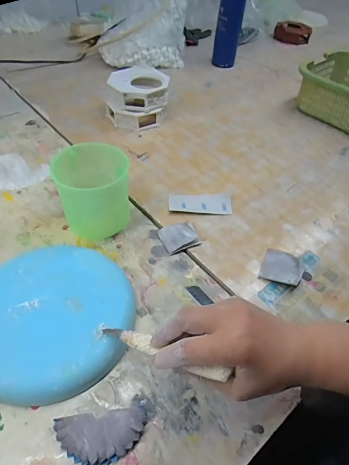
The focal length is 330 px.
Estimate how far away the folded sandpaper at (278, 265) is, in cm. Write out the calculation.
Endpoints: (261, 262), (303, 273)
Physical span ≈ 5.7 cm
Span in the image = sqrt((303 - 261)^2 + (273 - 262)^2) = 43 px
Distance from the camera = focal length * physical span / span in the image = 330 * 5.7 / 43 = 43.7 cm
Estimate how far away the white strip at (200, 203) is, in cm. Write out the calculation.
Endpoints: (168, 204), (231, 204)
Physical span ≈ 9.9 cm
Span in the image = 231 - 168 = 63 px
Distance from the camera = focal length * physical span / span in the image = 330 * 9.9 / 63 = 51.9 cm
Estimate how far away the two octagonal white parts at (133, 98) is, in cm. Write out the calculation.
Endpoints: (137, 66), (137, 131)
Physical span ≈ 13.2 cm
Span in the image = 131 - 66 = 65 px
Distance from the camera = focal length * physical span / span in the image = 330 * 13.2 / 65 = 67.0 cm
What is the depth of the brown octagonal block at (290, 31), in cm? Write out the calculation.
Endpoints: (274, 29), (310, 35)
Physical span ≈ 12.4 cm
Span in the image = sqrt((310 - 274)^2 + (35 - 29)^2) = 36 px
Distance from the camera = focal length * physical span / span in the image = 330 * 12.4 / 36 = 113.7 cm
